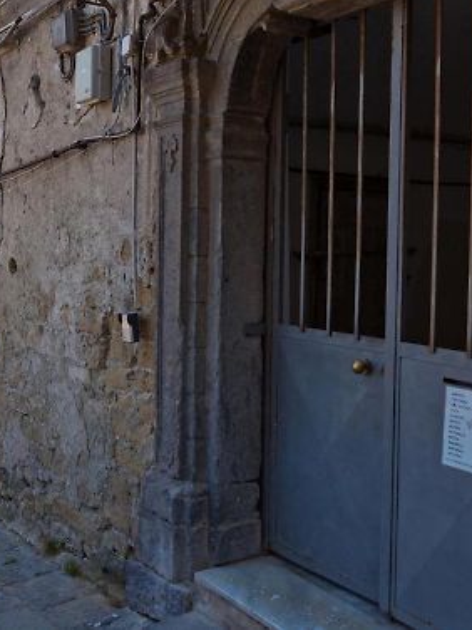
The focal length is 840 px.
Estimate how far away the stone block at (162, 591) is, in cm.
383.8
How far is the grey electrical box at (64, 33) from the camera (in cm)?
477.5
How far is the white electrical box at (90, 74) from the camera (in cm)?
448.0
